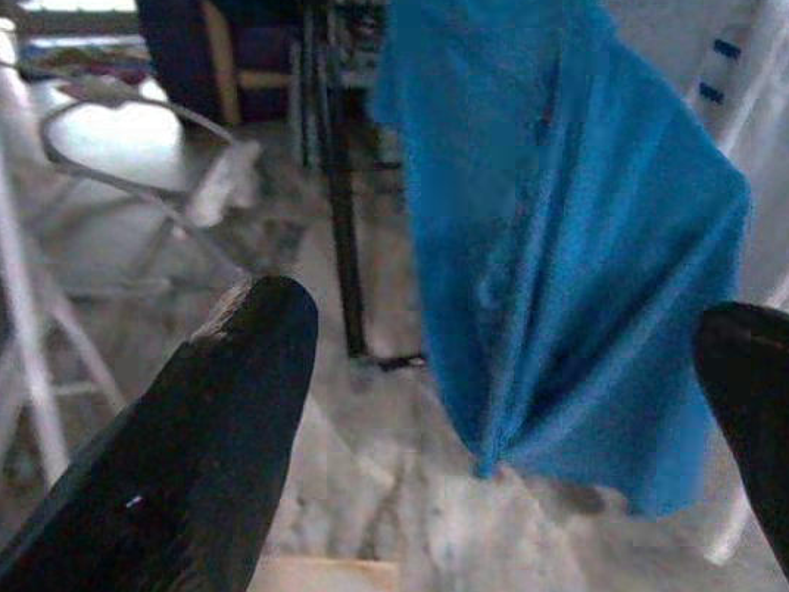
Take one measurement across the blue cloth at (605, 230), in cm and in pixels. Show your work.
Physical size ≈ 32.4 cm
Opposite edges: (420, 274), (747, 198)
Apparent size = sqrt((747 - 420)^2 + (274 - 198)^2) = 336 px
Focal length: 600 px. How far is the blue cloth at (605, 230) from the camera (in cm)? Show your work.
Depth = focal length * physical size / apparent size = 600 * 32.4 / 336 = 57.9 cm
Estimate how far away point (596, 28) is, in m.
0.465
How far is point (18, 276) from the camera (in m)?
0.555
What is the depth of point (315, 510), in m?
0.876
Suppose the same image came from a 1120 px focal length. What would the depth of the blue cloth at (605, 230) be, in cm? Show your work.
Depth = focal length * physical size / apparent size = 1120 * 32.4 / 336 = 108.0 cm
